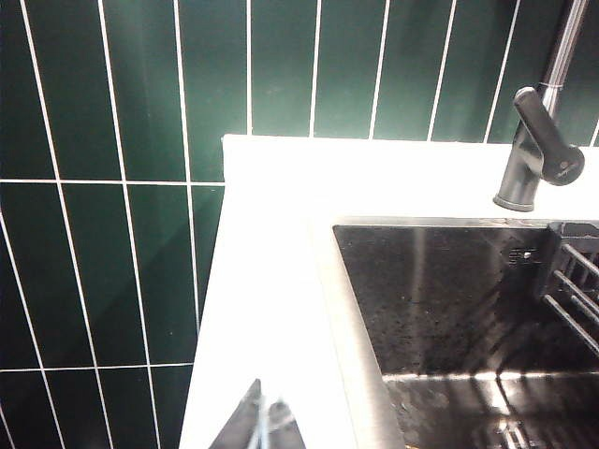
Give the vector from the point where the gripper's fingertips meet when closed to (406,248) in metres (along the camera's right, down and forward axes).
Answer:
(0.114, -0.014, 0.356)

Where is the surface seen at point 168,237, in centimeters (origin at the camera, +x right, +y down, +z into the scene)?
(-18.7, 1.5, 56.9)

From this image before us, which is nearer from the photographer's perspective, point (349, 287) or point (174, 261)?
point (349, 287)

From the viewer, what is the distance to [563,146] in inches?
16.46

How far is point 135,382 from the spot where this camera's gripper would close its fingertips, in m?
0.664

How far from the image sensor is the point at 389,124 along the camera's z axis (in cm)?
54.0

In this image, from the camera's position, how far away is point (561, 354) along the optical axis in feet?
1.758

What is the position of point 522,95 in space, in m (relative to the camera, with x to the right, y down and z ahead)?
(0.200, -0.121, 0.397)

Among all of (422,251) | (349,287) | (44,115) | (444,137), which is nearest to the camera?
(349,287)

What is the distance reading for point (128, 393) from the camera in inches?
26.68

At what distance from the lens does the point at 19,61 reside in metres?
0.464

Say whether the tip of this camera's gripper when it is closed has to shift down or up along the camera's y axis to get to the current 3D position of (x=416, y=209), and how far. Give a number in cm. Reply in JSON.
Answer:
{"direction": "up", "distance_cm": 5.7}

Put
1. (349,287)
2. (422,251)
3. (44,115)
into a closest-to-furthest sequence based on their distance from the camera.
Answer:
(349,287) → (422,251) → (44,115)

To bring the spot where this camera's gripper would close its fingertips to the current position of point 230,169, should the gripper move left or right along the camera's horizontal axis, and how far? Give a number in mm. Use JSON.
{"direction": "left", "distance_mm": 86}

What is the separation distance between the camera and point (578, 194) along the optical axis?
0.575 metres

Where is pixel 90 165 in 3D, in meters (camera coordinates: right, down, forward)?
(-0.264, -0.074, 0.519)

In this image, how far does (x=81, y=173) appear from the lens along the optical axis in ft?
1.714

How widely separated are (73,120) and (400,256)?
404 mm

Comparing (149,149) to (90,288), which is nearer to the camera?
(149,149)

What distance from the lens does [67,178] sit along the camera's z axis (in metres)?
0.523

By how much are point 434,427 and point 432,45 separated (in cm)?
43.3

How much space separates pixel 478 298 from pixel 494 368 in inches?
4.39

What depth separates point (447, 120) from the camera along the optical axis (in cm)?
54.5

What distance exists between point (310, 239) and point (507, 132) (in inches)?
13.41

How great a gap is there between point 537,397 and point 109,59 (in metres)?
0.629

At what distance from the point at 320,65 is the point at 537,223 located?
0.995 ft

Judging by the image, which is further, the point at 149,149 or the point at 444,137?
the point at 444,137
